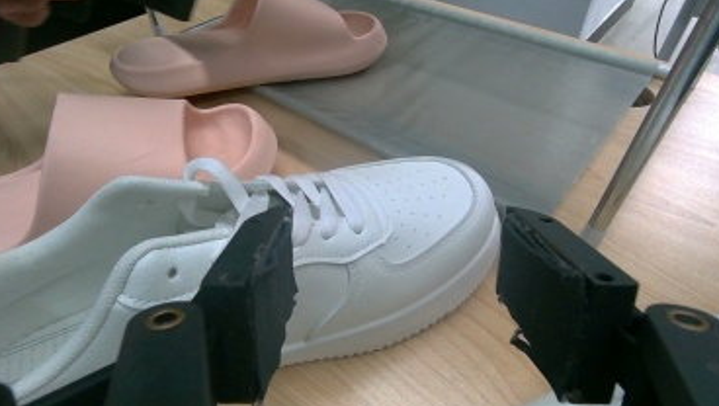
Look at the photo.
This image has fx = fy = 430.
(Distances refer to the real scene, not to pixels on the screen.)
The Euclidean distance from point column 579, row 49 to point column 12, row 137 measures 54.5cm.
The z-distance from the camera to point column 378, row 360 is 21.8cm.
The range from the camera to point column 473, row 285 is 23.4cm.
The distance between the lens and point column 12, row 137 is 37.6cm.
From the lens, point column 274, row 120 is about 37.9cm away.
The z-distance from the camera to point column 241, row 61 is 38.6cm.
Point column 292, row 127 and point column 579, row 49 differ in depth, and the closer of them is point column 292, row 127.
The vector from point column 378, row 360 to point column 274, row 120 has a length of 23.9cm.
